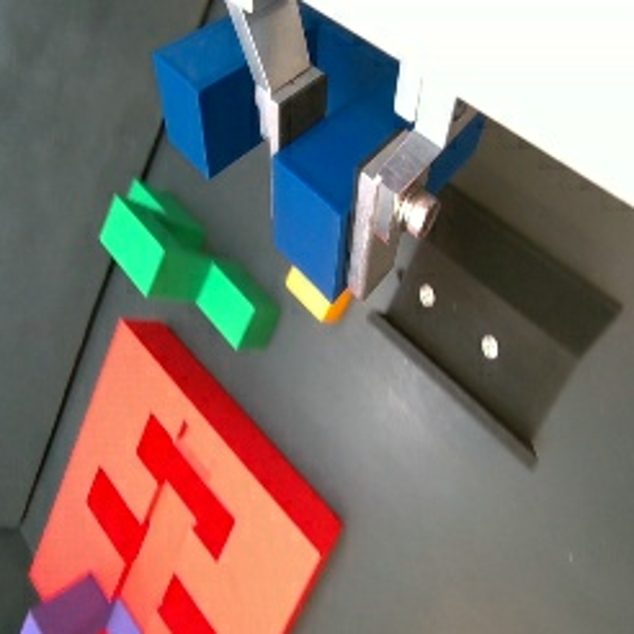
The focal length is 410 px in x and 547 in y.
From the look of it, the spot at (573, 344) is 262mm from the camera.
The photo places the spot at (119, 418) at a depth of 352mm.
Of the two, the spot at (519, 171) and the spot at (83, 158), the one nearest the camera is the spot at (519, 171).
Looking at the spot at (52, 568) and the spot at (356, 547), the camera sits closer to the spot at (356, 547).
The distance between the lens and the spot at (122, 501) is 394mm.
